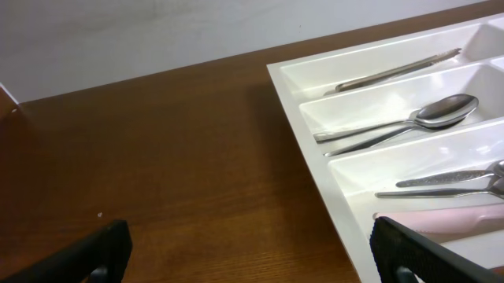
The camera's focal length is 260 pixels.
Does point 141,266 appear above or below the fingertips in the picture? below
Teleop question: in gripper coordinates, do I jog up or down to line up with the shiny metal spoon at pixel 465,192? down
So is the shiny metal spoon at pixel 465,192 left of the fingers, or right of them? right
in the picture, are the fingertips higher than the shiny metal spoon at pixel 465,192 no
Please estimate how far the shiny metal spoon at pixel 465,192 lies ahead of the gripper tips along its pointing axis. 128 millimetres
